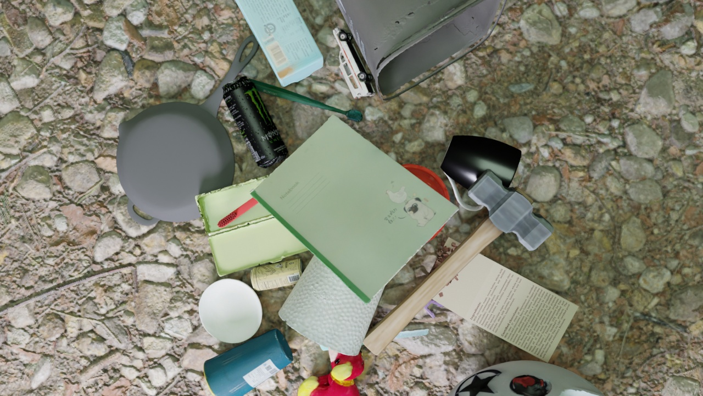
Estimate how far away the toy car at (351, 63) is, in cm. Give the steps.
Edge pixels: (334, 28), (368, 97)
Physical span across the line of sight: about 11.9 cm
Apparent span = sqrt((368 - 334)^2 + (97 - 28)^2) = 77 px
Focal length: about 500 px
Distance from the camera = focal length * physical span / apparent span = 500 * 11.9 / 77 = 77.3 cm
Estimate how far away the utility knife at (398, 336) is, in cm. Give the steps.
Edge pixels: (320, 348), (428, 331)
Physical span across the line of sight: about 17.6 cm
Apparent span = sqrt((428 - 320)^2 + (348 - 331)^2) = 109 px
Distance from the camera = focal length * physical span / apparent span = 500 * 17.6 / 109 = 80.7 cm
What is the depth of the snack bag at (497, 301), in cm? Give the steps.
Edge pixels: (455, 276), (564, 333)
Physical span across the line of sight: about 18.8 cm
Apparent span = sqrt((564 - 455)^2 + (333 - 276)^2) = 123 px
Distance from the camera = focal length * physical span / apparent span = 500 * 18.8 / 123 = 76.4 cm
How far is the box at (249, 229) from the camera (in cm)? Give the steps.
Edge pixels: (218, 274), (307, 248)
Physical span across the line of sight: about 14.5 cm
Apparent span = sqrt((307 - 218)^2 + (274 - 248)^2) = 93 px
Distance from the camera = focal length * physical span / apparent span = 500 * 14.5 / 93 = 78.0 cm
